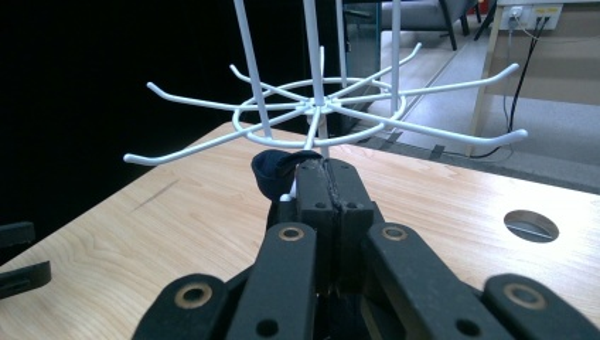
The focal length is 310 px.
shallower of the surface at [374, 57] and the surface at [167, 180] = the surface at [167, 180]
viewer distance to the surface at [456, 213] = 36.5 centimeters
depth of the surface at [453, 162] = 147.7 centimeters
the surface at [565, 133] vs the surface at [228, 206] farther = the surface at [565, 133]
